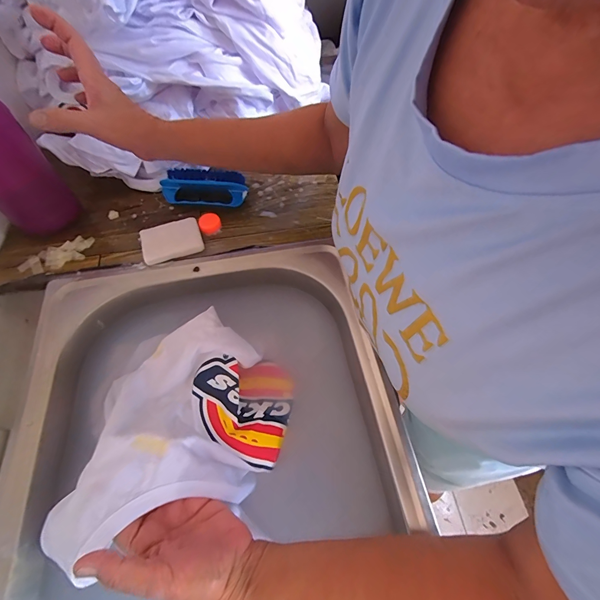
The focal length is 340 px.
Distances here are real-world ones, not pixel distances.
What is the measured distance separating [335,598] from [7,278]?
0.518m

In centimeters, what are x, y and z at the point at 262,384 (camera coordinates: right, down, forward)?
(-4.8, 10.8, 42.8)

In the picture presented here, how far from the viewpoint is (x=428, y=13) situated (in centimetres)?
16.9

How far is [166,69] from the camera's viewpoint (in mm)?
437

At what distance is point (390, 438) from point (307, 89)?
19.03 inches

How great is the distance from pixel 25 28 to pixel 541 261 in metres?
0.737

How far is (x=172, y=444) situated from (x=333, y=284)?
25.7cm

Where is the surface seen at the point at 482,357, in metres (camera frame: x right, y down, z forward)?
(0.094, 0.030, 0.173)

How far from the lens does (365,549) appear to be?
0.874 feet

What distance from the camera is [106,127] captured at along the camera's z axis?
1.136ft

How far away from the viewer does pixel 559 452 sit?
5.71 inches

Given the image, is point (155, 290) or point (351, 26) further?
point (155, 290)

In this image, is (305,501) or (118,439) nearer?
(118,439)

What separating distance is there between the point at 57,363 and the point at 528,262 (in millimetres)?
466

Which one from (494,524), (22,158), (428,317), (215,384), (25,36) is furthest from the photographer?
(494,524)

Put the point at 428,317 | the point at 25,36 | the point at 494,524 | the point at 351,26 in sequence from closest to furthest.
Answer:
the point at 428,317, the point at 351,26, the point at 25,36, the point at 494,524

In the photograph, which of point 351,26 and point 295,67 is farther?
point 295,67

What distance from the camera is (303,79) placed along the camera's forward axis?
48.3cm

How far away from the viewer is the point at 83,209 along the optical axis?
1.698ft

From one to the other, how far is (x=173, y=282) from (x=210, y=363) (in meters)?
0.138

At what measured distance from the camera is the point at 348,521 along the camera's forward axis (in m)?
0.394

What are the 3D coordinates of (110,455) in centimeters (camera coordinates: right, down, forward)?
(-16.6, 13.6, 29.5)

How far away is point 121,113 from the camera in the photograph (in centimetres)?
35.2
